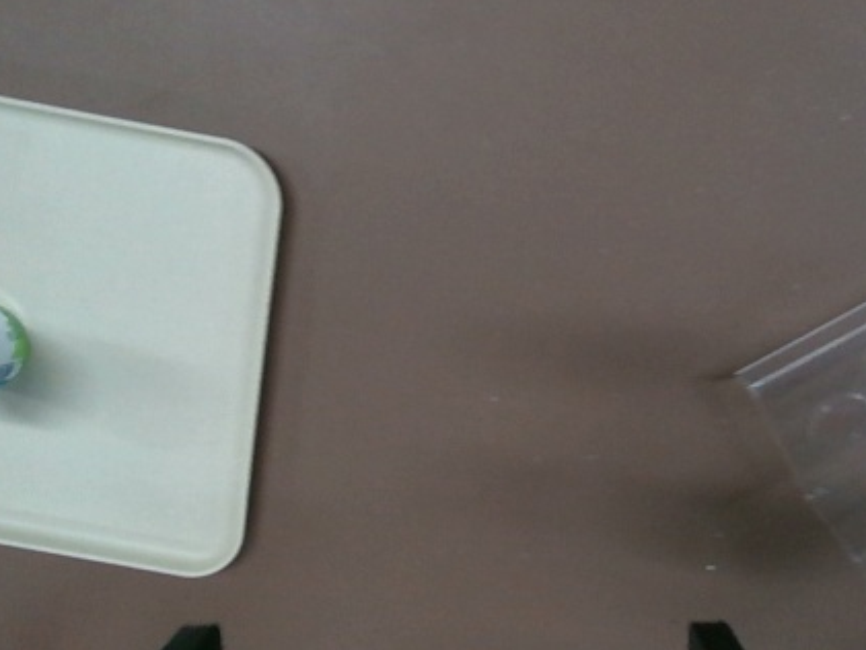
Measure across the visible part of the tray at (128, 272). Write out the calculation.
True size ≈ 27.3 cm
Opposite edges: (0, 545), (77, 111)
Apparent size = √((77 − 0)² + (545 − 111)²) = 441 px
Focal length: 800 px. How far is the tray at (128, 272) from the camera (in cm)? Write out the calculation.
Distance = focal length × true size ÷ apparent size = 800 × 27.3 ÷ 441 = 49.5 cm
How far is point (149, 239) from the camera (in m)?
0.45
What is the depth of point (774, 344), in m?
0.46
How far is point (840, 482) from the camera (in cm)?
48.4
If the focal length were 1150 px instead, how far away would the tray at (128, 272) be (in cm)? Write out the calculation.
Distance = focal length × true size ÷ apparent size = 1150 × 27.3 ÷ 441 = 71.2 cm
